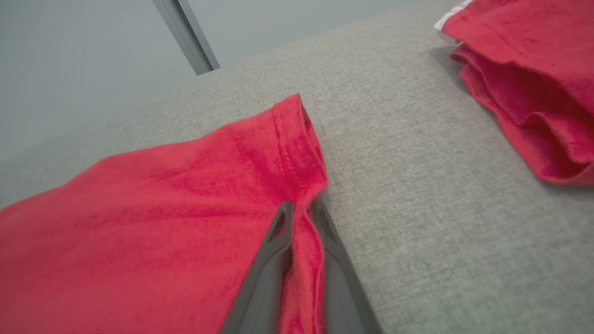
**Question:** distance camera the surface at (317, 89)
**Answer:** 0.165m

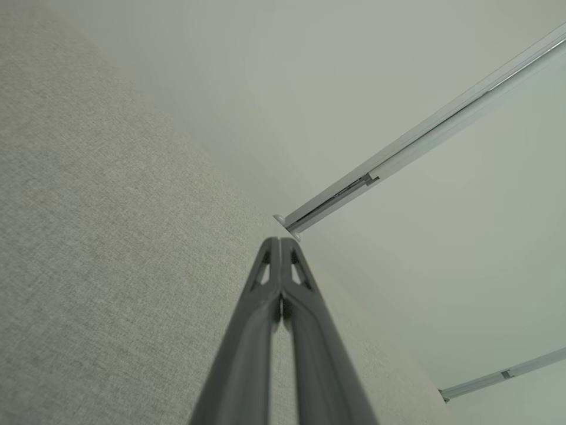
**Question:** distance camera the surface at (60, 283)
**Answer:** 0.151m

